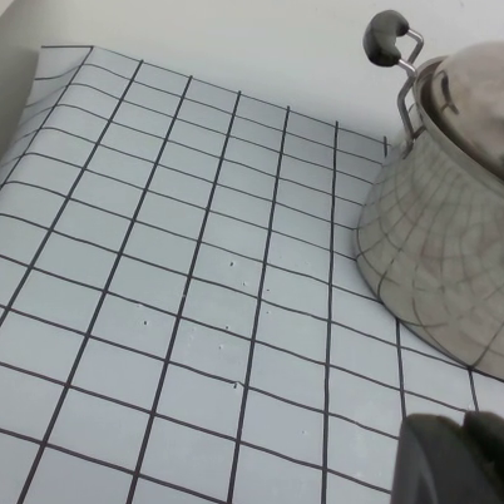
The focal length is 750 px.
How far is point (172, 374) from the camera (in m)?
0.440
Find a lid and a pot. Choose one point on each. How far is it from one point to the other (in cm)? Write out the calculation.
Lid: at (495, 95), depth ≈ 47.0 cm
Pot: at (462, 231), depth ≈ 47.1 cm
Gap in the image plane ≈ 8.6 cm
Depth gap = 47.1 - 47.0 = 0.1 cm
Distance = sqrt(gap in the image plane^2 + depth gap^2) = sqrt(8.6^2 + 0.1^2) = 8.6 cm
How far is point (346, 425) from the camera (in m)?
0.442
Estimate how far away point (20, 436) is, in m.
0.384
